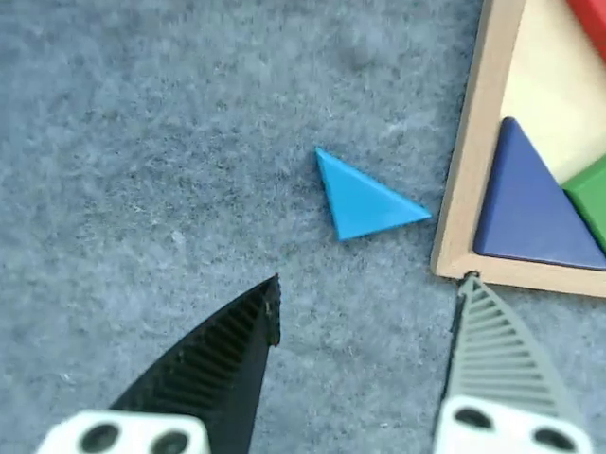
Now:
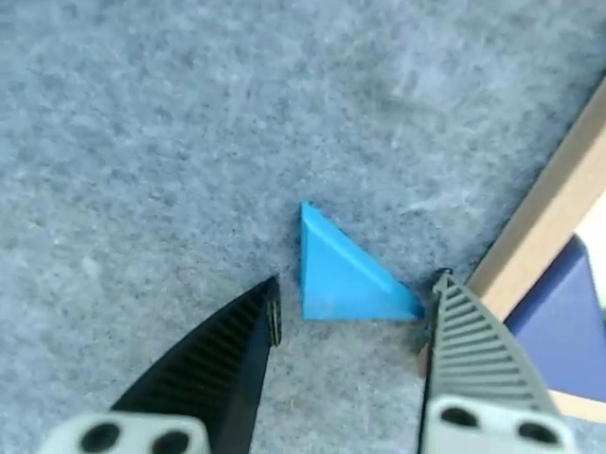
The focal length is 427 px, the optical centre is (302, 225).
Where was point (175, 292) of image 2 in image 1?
[241, 252]
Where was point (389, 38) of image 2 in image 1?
[347, 27]
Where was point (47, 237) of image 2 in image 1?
[148, 220]
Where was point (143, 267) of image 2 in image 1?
[215, 233]
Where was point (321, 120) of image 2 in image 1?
[319, 86]
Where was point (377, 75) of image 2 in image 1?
[346, 50]
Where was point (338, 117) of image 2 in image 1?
[329, 82]
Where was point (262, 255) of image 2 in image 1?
[300, 202]
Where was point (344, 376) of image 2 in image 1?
[387, 310]
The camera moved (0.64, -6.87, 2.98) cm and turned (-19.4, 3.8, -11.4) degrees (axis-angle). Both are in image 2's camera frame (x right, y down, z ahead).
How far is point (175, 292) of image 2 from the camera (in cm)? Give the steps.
Match in image 1: (241, 252)
Lens distortion: small
Without the rotation = (241, 252) rotated by (19.4, -3.8, 11.4) degrees = (219, 88)
Disparity in y = 88 - 292 = -204 px
Pixels from centre = 88 - 225 = -137 px
Depth = (focal length × move down - pixels from centre × move ahead) / disparity = (427 × (-6.87) - (-137) × 2.98) / (-204) = (-2933.49 - (-408.26)) / (-204) = -2525.23 / (-204) = 12.4 cm
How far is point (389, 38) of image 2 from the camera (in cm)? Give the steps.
Match in image 1: (347, 27)
Lens distortion: small
Without the rotation = (347, 27) rotated by (19.4, -3.8, 11.4) degrees = (391, -172)
Disparity in y = -172 - 38 = -210 px
Pixels from centre = -172 - 225 = -397 px
Depth = (focal length × move down - pixels from centre × move ahead) / disparity = (427 × (-6.87) - (-397) × 2.98) / (-210) = (-2933.49 - (-1183.06)) / (-210) = -1750.43 / (-210) = 8.3 cm
